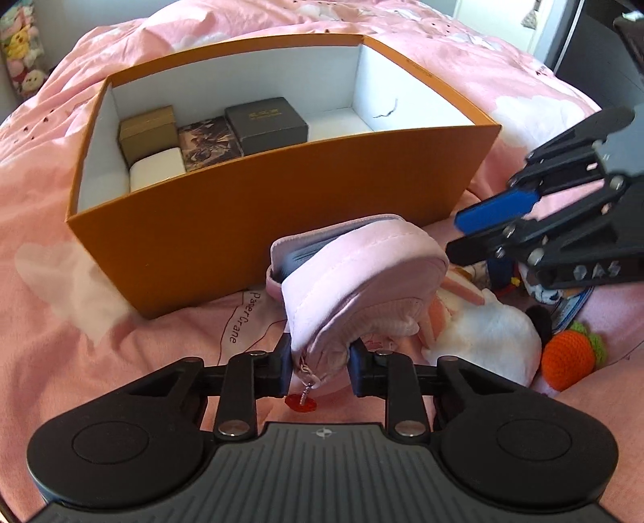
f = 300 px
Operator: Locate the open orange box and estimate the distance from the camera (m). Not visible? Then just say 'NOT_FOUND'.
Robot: (281, 209), 0.162 m
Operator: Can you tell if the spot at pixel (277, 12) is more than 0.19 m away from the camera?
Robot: yes
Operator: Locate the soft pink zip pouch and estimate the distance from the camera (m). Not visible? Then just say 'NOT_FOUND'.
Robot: (358, 282), 0.103 m
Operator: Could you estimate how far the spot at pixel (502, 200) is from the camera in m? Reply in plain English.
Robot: Roughly 0.153 m from the viewpoint.
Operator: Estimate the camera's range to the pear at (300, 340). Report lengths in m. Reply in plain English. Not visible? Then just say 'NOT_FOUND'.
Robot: NOT_FOUND
